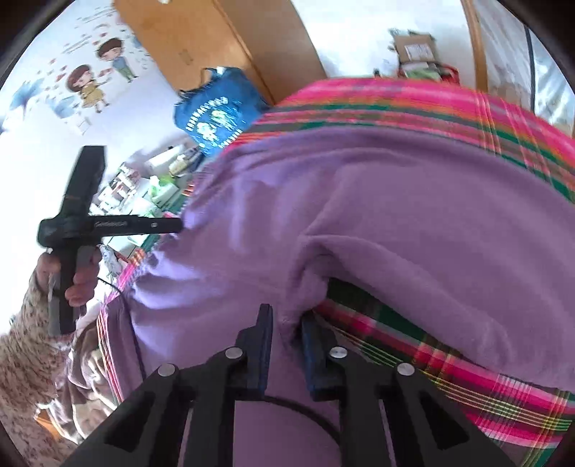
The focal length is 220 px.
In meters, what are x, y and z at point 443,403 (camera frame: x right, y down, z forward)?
(0.051, 0.049, 0.045)

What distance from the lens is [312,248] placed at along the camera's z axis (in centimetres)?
13.4

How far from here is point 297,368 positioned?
4.76 inches

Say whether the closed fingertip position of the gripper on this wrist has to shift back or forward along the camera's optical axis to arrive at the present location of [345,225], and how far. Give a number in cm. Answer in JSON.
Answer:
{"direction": "forward", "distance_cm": 2.4}

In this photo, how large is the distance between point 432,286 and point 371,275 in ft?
0.123

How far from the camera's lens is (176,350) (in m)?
0.161

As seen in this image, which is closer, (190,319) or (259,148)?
(190,319)

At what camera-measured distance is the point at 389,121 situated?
22.7cm

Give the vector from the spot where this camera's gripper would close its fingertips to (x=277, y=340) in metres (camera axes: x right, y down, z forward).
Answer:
(-0.006, 0.018, 0.003)

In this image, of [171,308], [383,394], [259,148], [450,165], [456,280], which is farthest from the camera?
[259,148]

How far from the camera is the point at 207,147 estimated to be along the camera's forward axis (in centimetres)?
67.8

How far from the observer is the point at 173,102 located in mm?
1176

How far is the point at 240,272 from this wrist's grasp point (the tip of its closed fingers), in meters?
0.063

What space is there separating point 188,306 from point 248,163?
18.4cm

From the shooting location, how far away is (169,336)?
0.567ft

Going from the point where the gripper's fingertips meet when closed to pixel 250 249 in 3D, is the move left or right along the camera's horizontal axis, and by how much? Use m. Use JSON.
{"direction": "left", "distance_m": 0.031}

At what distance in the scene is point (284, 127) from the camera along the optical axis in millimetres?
315

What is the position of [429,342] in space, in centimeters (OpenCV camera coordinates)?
(8.4, 5.2, 10.1)

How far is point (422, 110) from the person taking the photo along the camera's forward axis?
8.67 inches

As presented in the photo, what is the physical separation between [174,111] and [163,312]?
751 millimetres

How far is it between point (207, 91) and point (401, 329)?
0.776 metres

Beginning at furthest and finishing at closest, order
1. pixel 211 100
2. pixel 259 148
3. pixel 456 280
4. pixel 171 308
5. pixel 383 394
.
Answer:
1. pixel 211 100
2. pixel 259 148
3. pixel 171 308
4. pixel 456 280
5. pixel 383 394

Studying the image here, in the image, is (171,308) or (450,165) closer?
(450,165)

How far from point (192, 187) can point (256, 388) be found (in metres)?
0.324

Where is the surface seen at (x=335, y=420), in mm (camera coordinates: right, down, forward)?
(28, 94, 96)

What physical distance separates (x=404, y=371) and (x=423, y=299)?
5.2cm

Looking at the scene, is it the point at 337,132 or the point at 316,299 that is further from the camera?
the point at 337,132
